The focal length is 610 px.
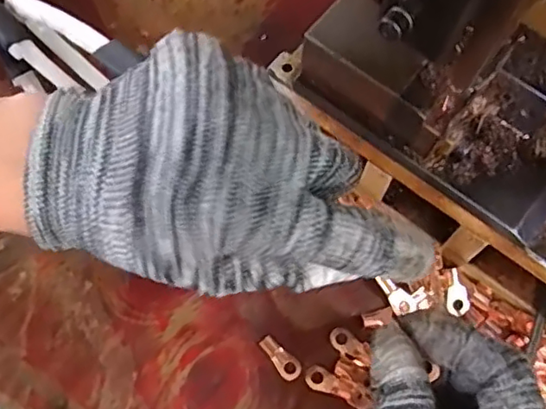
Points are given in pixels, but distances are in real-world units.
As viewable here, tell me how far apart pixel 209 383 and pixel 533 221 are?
0.177m

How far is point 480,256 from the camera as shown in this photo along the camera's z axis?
32.9 cm

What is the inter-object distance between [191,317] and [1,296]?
10.2 centimetres

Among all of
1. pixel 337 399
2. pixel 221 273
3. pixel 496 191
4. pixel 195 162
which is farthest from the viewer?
pixel 337 399

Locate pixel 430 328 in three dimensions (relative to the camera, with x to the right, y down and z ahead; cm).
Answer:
(6.1, 4.8, 23.4)

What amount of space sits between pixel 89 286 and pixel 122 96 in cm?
15.2

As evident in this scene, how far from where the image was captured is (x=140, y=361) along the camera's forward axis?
1.032 ft

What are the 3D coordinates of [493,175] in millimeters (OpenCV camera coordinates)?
(102, -13, 281)

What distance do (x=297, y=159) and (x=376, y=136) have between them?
105mm

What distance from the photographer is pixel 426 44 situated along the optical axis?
0.216m

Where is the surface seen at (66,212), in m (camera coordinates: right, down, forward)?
(-0.071, 0.003, 0.209)

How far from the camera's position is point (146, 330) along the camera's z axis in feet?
1.050

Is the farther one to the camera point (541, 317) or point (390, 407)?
point (541, 317)

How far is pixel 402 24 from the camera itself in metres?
0.211

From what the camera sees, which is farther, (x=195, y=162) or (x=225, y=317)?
(x=225, y=317)

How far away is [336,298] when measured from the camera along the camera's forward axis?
331 millimetres

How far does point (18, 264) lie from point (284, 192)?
0.208m

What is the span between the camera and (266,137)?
0.625ft

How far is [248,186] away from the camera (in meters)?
0.181

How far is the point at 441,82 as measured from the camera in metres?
0.261

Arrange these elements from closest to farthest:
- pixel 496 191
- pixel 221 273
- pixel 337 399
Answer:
pixel 221 273 → pixel 496 191 → pixel 337 399

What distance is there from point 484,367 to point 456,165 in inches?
3.85

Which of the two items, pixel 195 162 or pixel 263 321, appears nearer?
pixel 195 162
